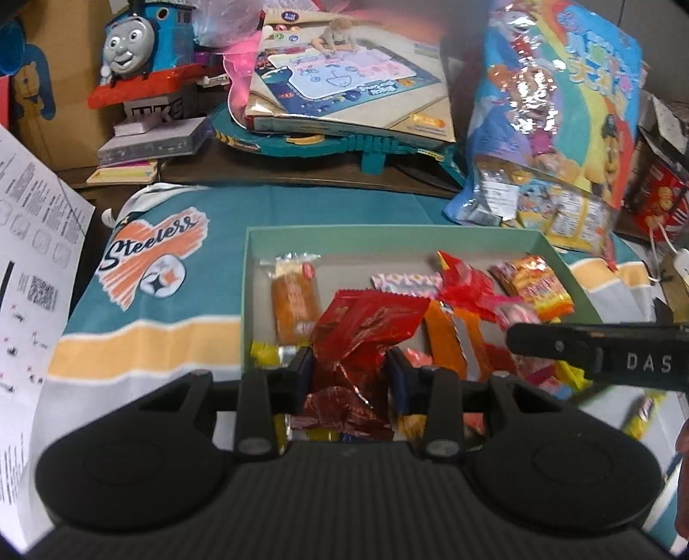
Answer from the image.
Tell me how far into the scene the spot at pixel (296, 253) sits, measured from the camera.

33.4cm

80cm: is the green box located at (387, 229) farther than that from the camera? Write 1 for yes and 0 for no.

0

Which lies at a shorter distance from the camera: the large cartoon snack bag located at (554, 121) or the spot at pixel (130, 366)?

The spot at pixel (130, 366)

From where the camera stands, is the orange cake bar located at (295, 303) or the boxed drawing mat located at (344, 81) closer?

The orange cake bar

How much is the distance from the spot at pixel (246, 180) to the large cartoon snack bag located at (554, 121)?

49.1cm

